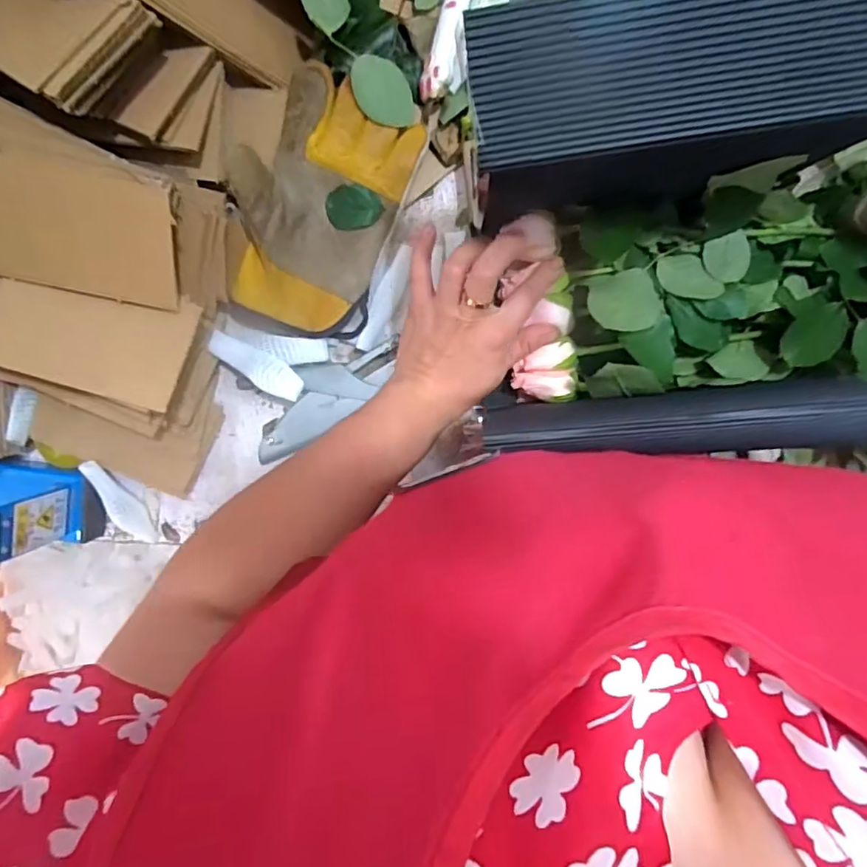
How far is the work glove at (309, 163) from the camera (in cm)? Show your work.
Edge pixels: (348, 83), (257, 315)
Real size ≈ 18.4 cm
Size in the image = sqrt((348 - 257)^2 + (315 - 83)^2) = 249 px
Focal length ≈ 580 px
Depth = focal length * real size / size in the image = 580 * 18.4 / 249 = 42.9 cm
